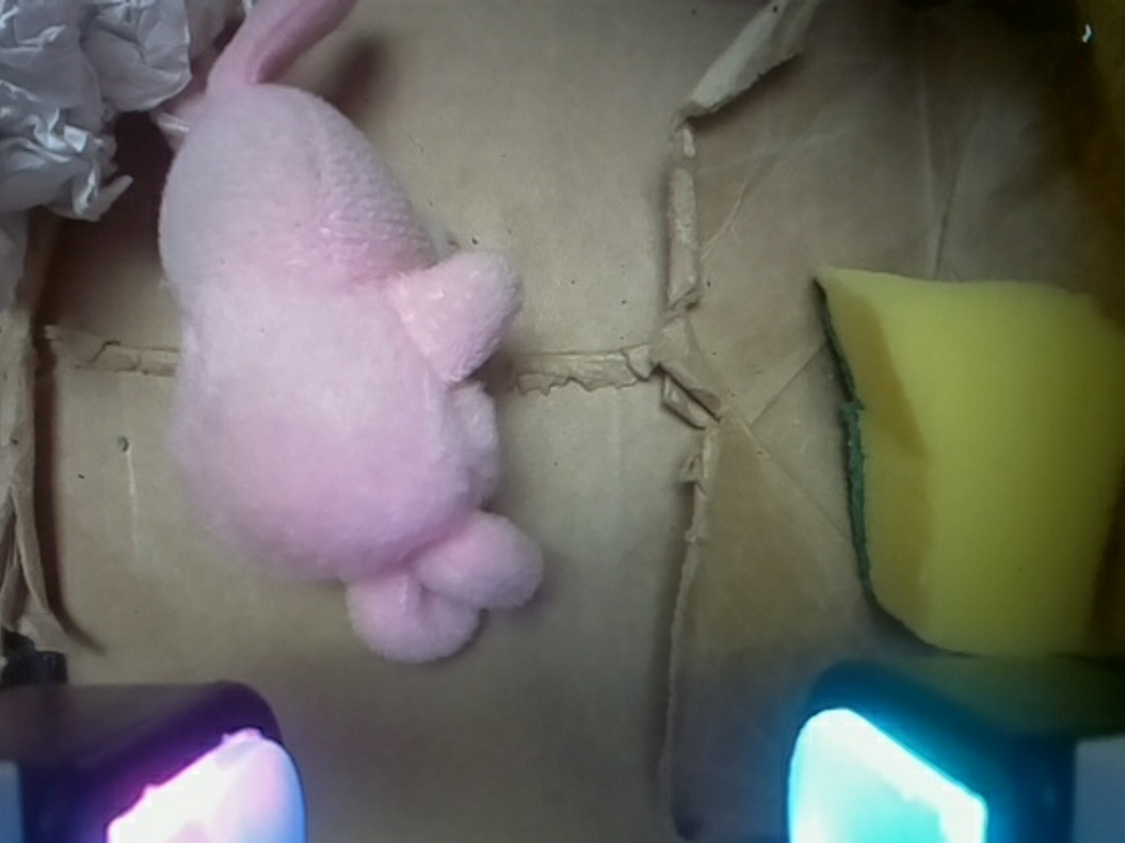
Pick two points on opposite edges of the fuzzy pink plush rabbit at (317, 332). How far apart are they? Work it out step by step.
True size: about 4.0 cm
Edge pixels: (182, 344), (511, 316)
Size in the image = sqrt((511 - 182)^2 + (344 - 316)^2) = 330 px
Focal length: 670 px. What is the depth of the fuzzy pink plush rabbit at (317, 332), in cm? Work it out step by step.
Depth = focal length * true size / size in the image = 670 * 4.0 / 330 = 8.1 cm
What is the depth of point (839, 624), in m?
0.117
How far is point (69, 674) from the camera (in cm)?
10.8
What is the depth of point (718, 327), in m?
0.111
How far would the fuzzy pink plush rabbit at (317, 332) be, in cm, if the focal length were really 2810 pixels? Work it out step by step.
Depth = focal length * true size / size in the image = 2810 * 4.0 / 330 = 34.1 cm
